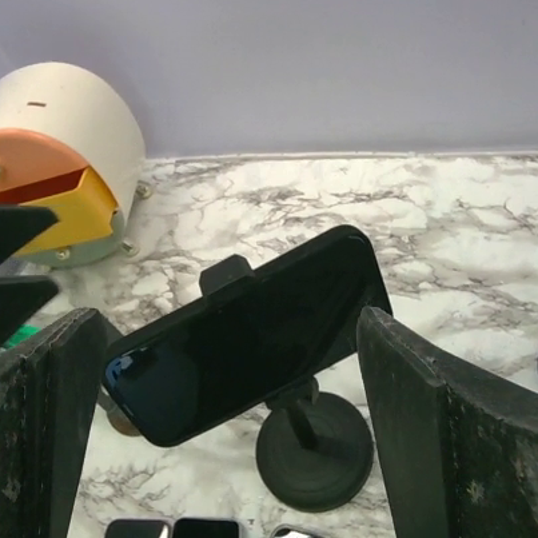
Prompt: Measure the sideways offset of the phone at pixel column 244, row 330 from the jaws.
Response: Right 0.4 cm

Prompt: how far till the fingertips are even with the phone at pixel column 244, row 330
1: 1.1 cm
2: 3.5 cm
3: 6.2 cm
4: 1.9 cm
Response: 3

